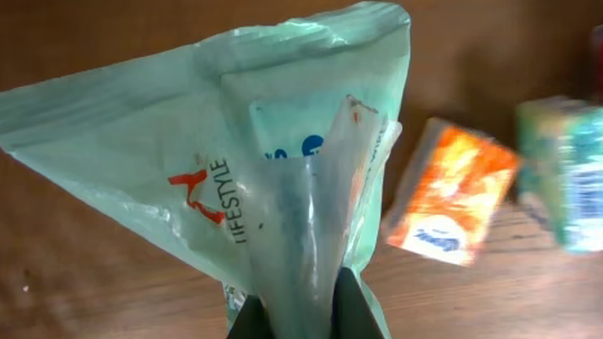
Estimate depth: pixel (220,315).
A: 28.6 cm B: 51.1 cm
A
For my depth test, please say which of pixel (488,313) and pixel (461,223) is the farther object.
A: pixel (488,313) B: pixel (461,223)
A
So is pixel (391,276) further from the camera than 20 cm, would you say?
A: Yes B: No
A
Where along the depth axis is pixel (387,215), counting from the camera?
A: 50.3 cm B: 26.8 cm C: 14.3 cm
B
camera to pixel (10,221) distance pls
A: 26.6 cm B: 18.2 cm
A
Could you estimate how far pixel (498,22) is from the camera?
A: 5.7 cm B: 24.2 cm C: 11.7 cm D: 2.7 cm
B
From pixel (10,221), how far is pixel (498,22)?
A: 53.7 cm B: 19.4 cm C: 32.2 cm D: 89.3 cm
C
